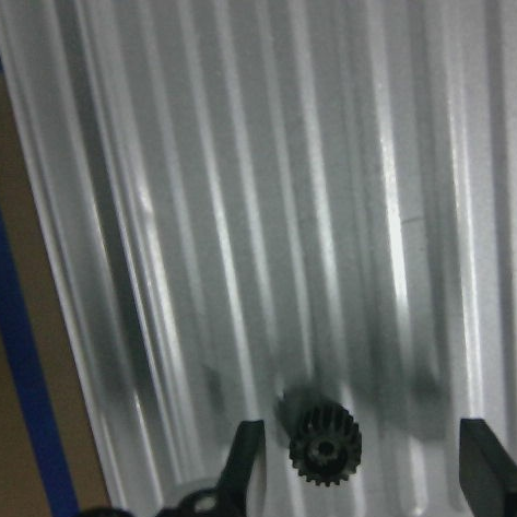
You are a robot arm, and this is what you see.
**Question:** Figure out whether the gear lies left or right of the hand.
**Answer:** Left

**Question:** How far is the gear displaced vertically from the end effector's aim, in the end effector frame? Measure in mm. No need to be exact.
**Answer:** Up by 4mm

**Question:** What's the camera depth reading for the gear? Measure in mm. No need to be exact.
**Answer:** Approximately 153mm

